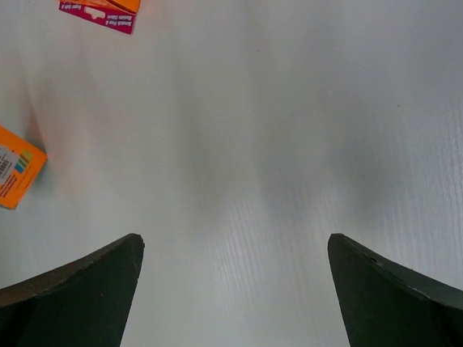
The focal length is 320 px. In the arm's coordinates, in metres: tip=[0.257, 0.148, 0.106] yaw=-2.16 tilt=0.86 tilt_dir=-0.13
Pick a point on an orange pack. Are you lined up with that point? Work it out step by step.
Orange pack: pixel (12, 162)
Where the gripper would land if it went straight down: (294, 210)
Gap right in the picture ≈ -0.281 m
Gap up in the picture ≈ 0.032 m
Picture right, in the arm's axes = (cos(yaw), sin(yaw)) = (cos(-2.16), sin(-2.16)) = (-0.556, -0.831)
Picture up, in the arm's axes = (-sin(yaw), cos(yaw)) = (0.831, -0.556)
Move = gap right × picture right + gap up × picture up = -0.281 × (-0.556, -0.831) + 0.032 × (0.831, -0.556) = (0.183, 0.216) m
Goal = tip + move = (0.257, 0.148) + (0.183, 0.216) = (0.440, 0.364) m
Length of the move = √(0.183² + 0.216²) = 0.283 m
Lined up (within 0.02 m)? 0.283 ≥ 0.02, so no
